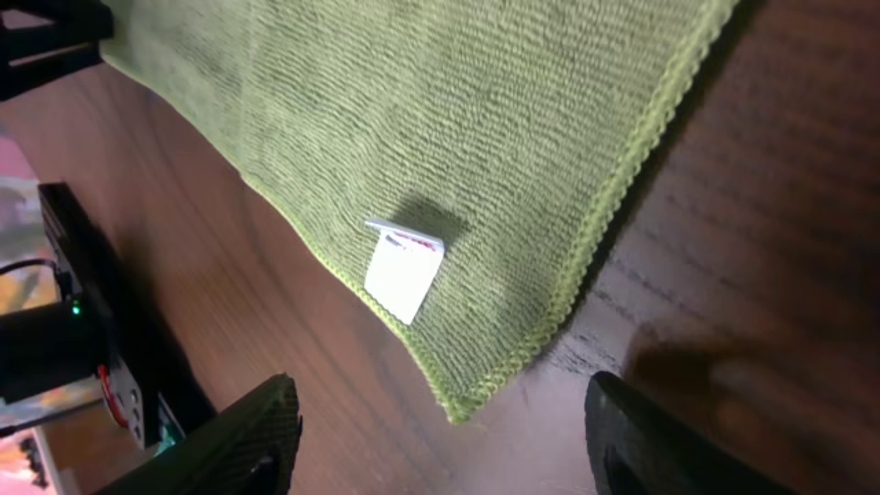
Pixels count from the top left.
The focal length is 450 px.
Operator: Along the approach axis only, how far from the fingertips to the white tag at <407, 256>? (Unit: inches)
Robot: ~1.7 in
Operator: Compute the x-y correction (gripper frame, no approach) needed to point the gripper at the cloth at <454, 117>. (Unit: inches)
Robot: Right: 0.2 in, then up: 2.1 in
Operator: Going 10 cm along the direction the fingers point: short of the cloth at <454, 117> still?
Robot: No
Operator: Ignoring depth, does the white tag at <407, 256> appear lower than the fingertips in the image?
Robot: No
